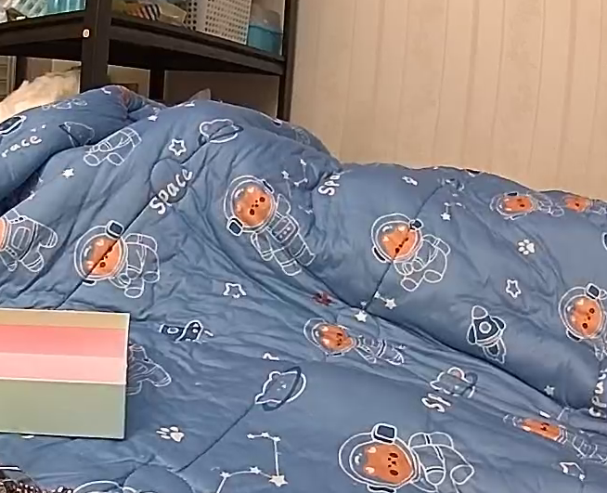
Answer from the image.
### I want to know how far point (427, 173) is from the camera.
0.833 m

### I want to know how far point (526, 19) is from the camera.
1.336 m

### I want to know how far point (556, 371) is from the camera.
0.599 m

